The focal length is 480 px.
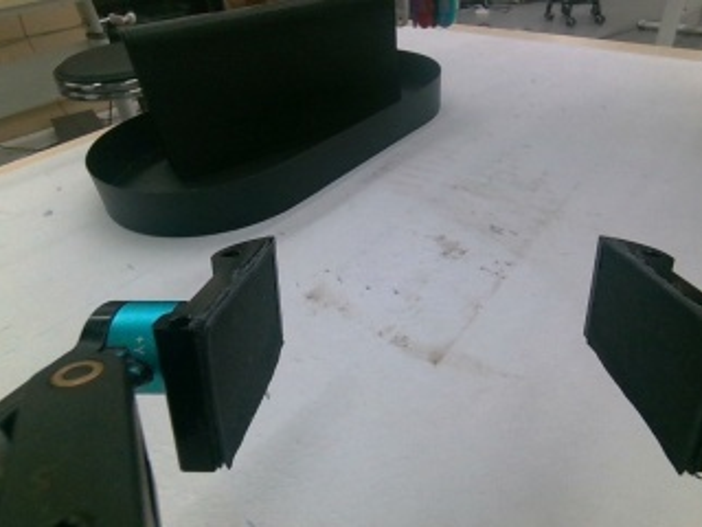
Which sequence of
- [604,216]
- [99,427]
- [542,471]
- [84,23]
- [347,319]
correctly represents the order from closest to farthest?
[99,427] → [542,471] → [347,319] → [604,216] → [84,23]

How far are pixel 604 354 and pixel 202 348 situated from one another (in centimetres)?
8.4

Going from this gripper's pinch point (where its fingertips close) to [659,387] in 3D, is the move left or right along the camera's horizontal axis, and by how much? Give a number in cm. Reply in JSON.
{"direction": "right", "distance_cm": 3.4}

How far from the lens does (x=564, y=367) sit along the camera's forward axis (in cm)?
17.9

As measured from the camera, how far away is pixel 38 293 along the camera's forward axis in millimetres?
253

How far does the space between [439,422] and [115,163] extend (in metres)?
0.293

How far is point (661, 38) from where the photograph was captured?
2470 millimetres

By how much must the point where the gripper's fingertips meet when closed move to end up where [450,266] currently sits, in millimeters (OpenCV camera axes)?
(31, -5, 126)

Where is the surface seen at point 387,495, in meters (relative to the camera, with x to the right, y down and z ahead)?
(0.012, 0.072, 0.148)

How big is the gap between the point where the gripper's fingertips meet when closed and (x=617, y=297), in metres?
0.039

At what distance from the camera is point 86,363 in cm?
7.1

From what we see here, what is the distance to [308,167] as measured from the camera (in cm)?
29.5

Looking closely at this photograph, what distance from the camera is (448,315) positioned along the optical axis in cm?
20.9

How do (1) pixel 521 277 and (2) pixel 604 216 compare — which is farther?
(2) pixel 604 216

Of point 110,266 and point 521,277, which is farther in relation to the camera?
point 110,266

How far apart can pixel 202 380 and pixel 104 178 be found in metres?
0.300

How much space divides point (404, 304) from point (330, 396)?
58 millimetres

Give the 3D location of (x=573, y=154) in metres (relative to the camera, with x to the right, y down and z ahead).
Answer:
(0.158, -0.077, 0.324)

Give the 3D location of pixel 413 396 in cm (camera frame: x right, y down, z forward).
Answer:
(2.4, 5.0, 17.6)

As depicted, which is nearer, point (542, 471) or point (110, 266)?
point (542, 471)

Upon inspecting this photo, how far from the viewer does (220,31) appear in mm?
305

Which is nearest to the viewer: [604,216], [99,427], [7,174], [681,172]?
[99,427]

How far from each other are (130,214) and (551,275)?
23.2cm

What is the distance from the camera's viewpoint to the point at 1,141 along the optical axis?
2.006m

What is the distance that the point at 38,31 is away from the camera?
1.779m

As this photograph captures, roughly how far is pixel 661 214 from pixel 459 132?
0.164 m

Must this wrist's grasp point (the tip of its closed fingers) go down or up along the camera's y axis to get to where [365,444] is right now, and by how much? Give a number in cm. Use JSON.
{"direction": "down", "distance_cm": 5.6}
